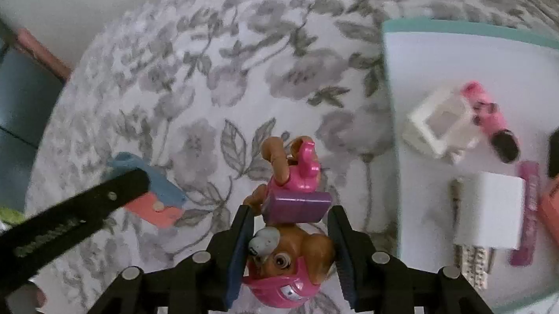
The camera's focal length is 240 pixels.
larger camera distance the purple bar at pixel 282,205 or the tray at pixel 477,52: tray
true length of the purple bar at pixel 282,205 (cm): 2.8
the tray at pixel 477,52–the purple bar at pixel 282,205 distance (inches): 9.2
